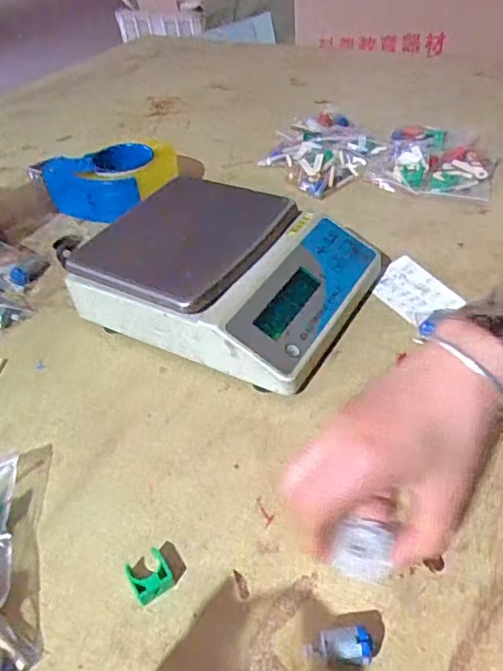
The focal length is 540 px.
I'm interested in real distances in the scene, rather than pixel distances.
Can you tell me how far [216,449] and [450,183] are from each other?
0.453 m

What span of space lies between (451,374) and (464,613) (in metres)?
0.139

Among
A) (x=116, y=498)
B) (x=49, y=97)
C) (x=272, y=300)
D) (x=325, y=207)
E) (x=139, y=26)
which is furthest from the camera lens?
(x=139, y=26)

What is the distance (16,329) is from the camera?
54.1 cm

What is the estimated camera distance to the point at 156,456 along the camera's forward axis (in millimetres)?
414

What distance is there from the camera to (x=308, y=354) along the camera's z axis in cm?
43.2

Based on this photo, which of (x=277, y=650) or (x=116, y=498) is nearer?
(x=277, y=650)

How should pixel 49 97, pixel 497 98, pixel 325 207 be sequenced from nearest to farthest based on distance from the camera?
pixel 325 207, pixel 497 98, pixel 49 97

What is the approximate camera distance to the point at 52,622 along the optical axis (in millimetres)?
330

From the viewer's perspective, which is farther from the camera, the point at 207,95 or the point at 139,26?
the point at 139,26

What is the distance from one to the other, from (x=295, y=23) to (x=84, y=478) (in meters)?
2.449

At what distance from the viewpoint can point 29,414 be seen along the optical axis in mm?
461

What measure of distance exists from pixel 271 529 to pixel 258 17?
8.413 feet

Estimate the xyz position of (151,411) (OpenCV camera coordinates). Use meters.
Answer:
(-0.083, 0.063, 0.450)

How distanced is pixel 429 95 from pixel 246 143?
36.7 centimetres

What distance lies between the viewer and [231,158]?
2.695 feet

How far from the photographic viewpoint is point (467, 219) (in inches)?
23.83

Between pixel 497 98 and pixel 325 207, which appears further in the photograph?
pixel 497 98

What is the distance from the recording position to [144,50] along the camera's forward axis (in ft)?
3.882

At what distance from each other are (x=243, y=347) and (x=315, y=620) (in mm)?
195

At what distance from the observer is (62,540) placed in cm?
36.9

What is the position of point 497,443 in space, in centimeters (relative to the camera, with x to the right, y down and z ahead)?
(17.5, 7.7, 38.5)

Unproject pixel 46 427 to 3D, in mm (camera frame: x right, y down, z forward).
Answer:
(-169, 76, 448)
